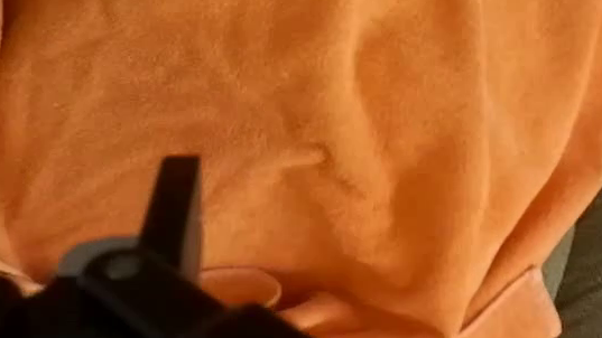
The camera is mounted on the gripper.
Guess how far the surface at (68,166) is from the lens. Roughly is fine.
about 0.52 metres
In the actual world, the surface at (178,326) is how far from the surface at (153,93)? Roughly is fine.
about 0.42 metres
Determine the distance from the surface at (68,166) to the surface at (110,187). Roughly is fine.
about 0.03 metres
